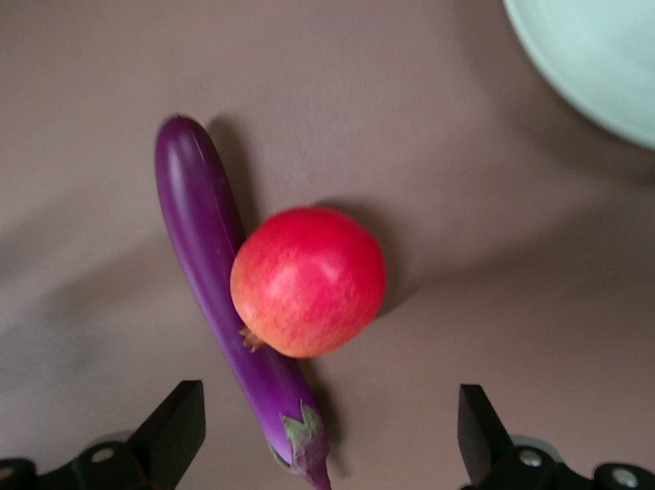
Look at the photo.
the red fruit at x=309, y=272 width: 0.076m
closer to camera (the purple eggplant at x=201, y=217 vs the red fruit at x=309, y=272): the red fruit
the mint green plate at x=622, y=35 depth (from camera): 0.211m
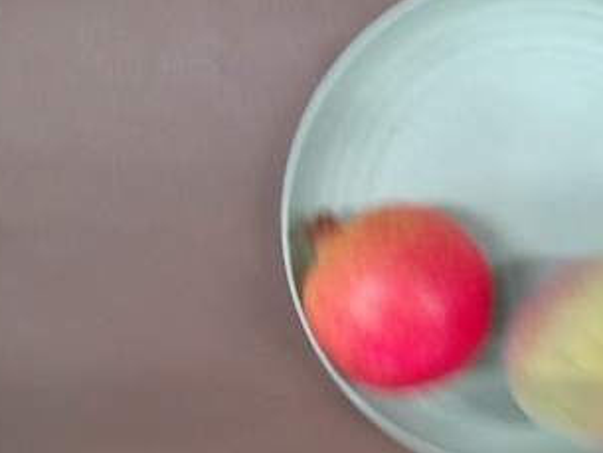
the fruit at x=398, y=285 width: 0.078m
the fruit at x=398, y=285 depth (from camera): 0.297m
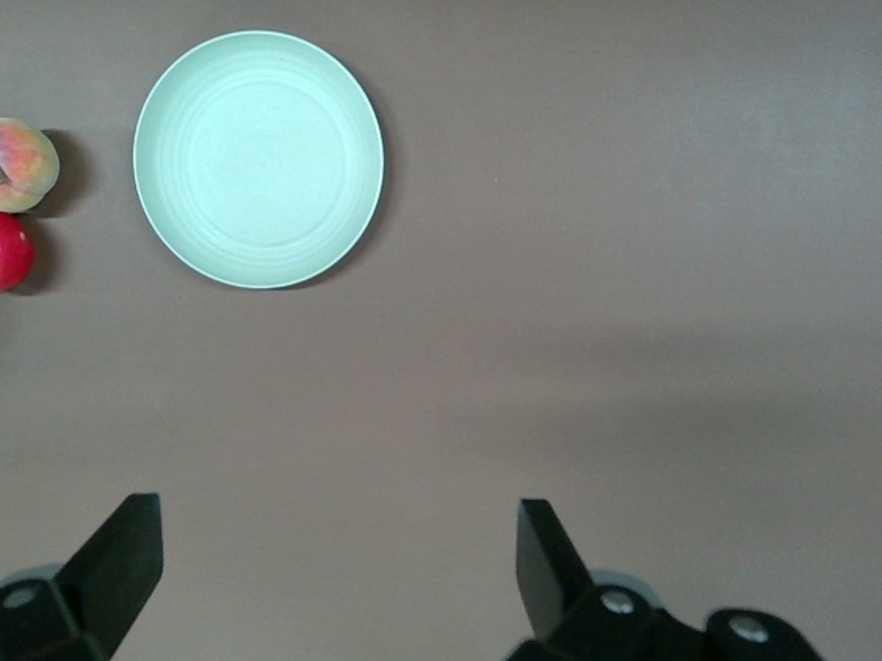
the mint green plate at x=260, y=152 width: 0.225m
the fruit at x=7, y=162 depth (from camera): 0.512m
